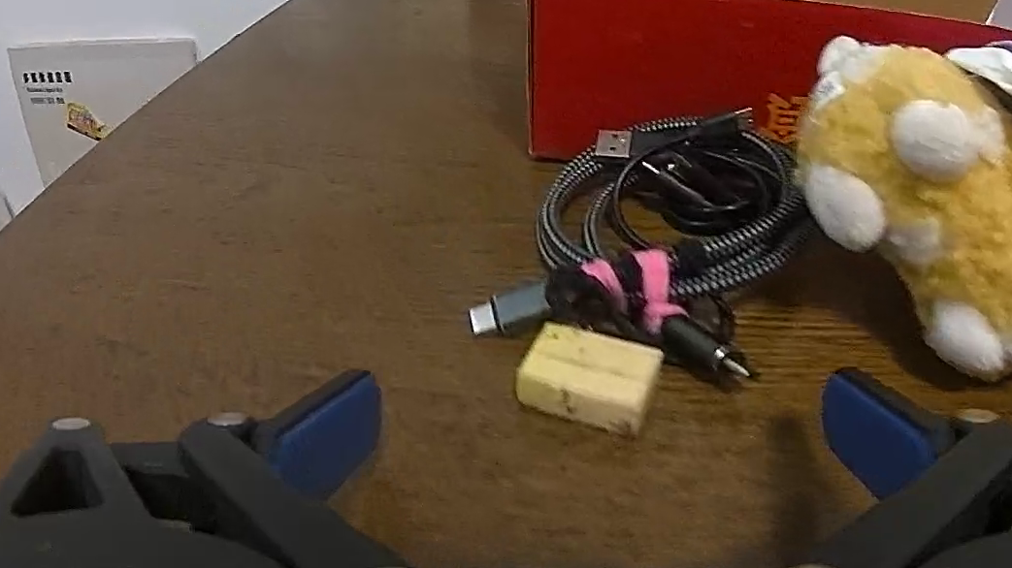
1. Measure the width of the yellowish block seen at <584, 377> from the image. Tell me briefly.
roughly 0.9 in
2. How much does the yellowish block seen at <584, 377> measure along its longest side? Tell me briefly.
Approximately 1.3 in.
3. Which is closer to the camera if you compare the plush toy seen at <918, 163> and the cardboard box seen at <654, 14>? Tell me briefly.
Should be the plush toy.
